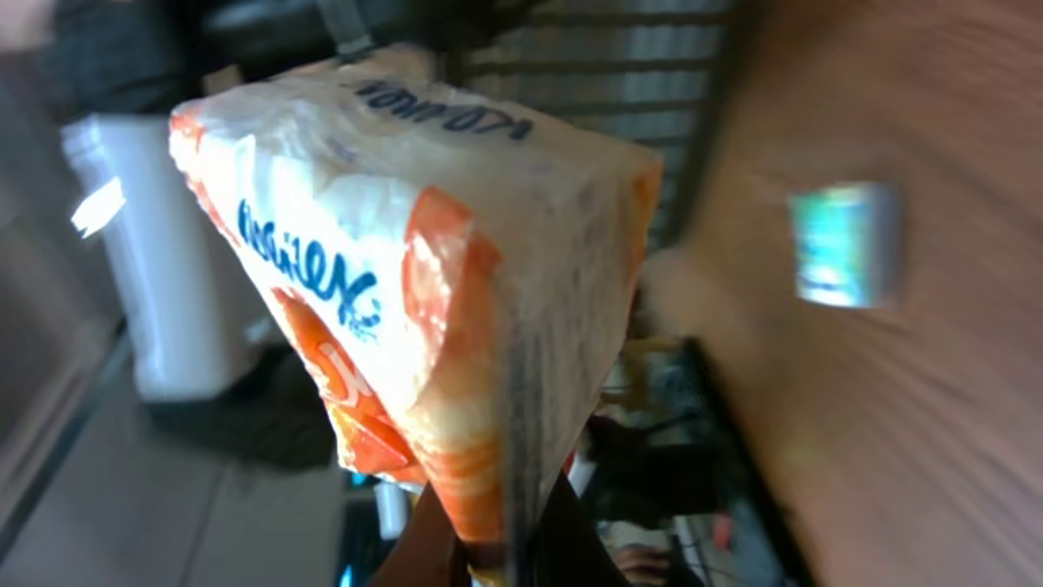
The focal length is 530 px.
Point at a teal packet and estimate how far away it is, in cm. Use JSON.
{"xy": [844, 214], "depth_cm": 31.3}
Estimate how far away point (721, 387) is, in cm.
51.6
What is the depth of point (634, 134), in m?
0.488
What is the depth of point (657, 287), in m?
0.674
